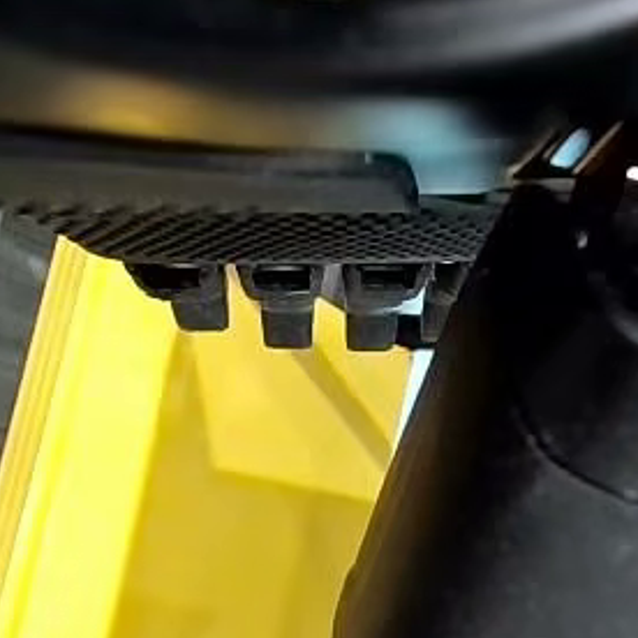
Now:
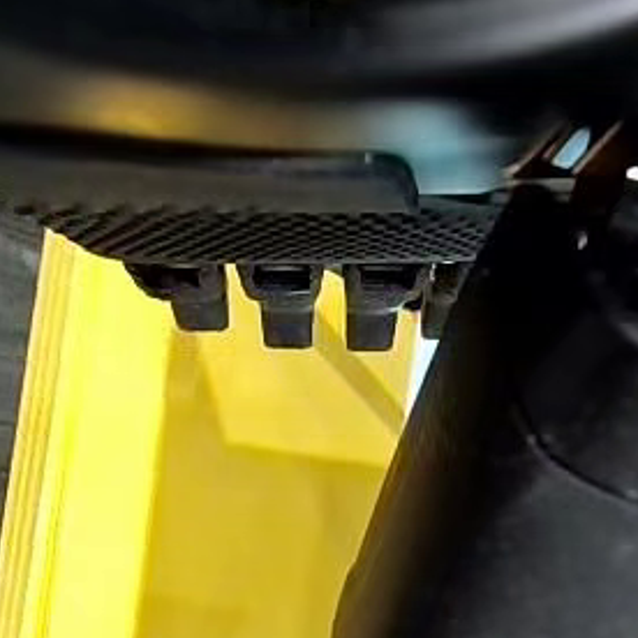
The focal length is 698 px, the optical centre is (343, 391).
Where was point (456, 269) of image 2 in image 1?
on the gripper
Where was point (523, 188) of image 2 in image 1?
on the gripper
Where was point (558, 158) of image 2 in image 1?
on the gripper
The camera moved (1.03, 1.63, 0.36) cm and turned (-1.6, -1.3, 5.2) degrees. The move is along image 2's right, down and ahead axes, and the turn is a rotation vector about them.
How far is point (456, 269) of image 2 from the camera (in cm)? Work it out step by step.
Same point in image 1: it moves with the camera, so can't triangulate
Depth ≈ 13.6 cm
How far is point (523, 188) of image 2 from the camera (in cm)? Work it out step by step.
Same point in image 1: it moves with the camera, so can't triangulate
Depth ≈ 6.3 cm
